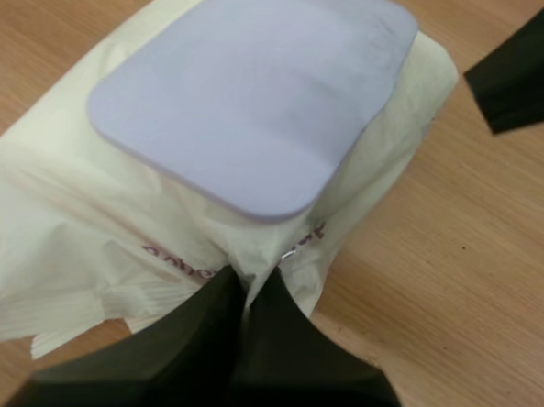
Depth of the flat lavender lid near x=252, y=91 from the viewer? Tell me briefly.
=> About 11.0 centimeters from the camera.
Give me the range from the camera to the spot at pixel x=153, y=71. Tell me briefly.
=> Around 11.3 centimeters.
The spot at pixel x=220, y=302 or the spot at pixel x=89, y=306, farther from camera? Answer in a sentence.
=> That would be the spot at pixel x=89, y=306.
